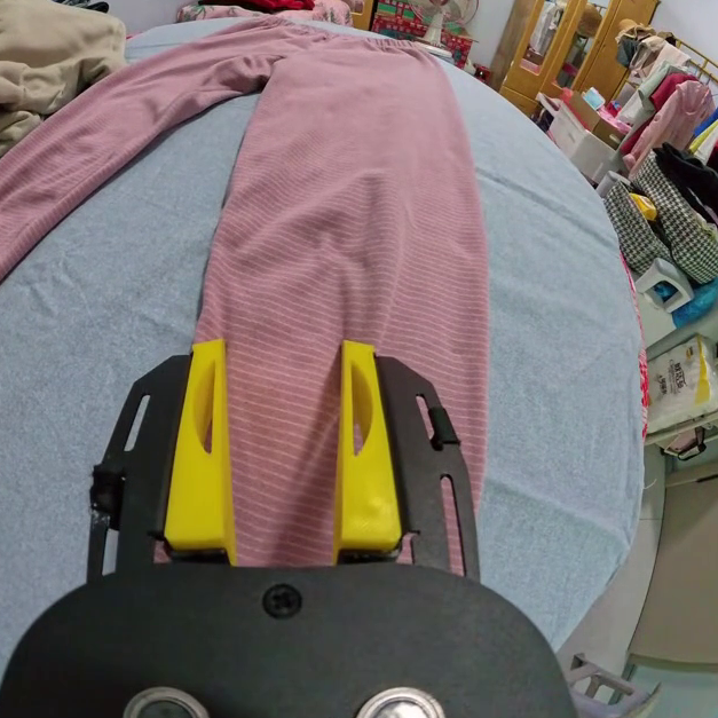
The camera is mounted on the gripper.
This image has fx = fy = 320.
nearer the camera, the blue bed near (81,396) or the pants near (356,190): the blue bed
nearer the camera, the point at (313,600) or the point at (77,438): the point at (313,600)
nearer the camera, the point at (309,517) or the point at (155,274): the point at (309,517)
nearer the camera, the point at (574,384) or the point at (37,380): the point at (37,380)
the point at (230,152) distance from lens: 25.8cm
